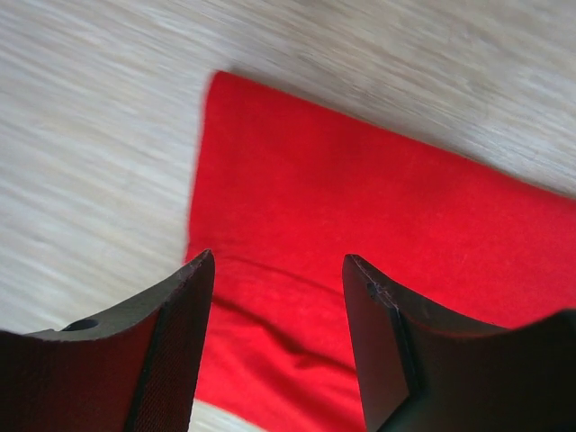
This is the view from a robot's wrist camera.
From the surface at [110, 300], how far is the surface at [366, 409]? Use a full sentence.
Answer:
A straight line from the surface at [110, 300] to the surface at [366, 409] would be 22.4 centimetres long.
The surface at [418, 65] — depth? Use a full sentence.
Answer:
The image puts the surface at [418, 65] at a depth of 15.7 centimetres.
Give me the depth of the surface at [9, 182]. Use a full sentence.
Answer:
From the viewpoint of this photo, the surface at [9, 182] is 23.7 centimetres away.
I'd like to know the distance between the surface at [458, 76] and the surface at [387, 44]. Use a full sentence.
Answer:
The 3D distance between the surface at [458, 76] and the surface at [387, 44] comes to 3.5 centimetres.
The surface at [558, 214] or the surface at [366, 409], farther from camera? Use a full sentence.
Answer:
Comparing how far the surface at [558, 214] and the surface at [366, 409] are from the camera, the farther is the surface at [558, 214].
